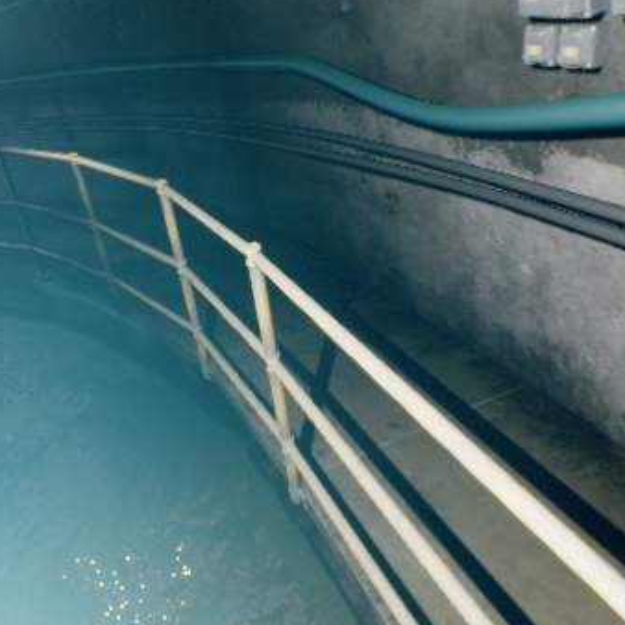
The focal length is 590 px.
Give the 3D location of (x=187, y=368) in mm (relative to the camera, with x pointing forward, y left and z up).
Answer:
(4872, 1060, -456)

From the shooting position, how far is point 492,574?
2405 mm

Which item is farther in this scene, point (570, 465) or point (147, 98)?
point (147, 98)

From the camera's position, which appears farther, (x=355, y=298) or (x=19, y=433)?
(x=19, y=433)

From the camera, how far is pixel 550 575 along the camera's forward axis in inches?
93.8

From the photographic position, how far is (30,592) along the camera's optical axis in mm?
3639

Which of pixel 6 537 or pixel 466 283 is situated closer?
pixel 466 283

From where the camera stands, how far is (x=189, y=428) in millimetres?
4642

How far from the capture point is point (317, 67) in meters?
3.66

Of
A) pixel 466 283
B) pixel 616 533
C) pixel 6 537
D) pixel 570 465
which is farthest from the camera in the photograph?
pixel 6 537

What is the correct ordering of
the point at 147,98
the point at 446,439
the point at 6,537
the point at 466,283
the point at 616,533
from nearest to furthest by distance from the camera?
the point at 446,439, the point at 616,533, the point at 466,283, the point at 6,537, the point at 147,98

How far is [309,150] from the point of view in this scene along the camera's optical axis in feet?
13.2

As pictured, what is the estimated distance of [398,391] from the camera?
1.45 meters

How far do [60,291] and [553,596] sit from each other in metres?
5.09

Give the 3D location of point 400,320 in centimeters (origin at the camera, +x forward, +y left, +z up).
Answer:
(403, -56, -4)

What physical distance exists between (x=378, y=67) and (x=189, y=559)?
3211 millimetres

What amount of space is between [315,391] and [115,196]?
13.7 feet

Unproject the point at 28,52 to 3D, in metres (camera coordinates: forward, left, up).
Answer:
(5.86, 3.02, 2.76)

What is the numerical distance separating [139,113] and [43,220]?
6.99 feet

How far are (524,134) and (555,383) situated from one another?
1313 mm

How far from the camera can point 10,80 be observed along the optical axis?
603cm

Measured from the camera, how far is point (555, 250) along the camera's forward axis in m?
2.83

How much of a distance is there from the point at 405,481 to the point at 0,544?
116 inches
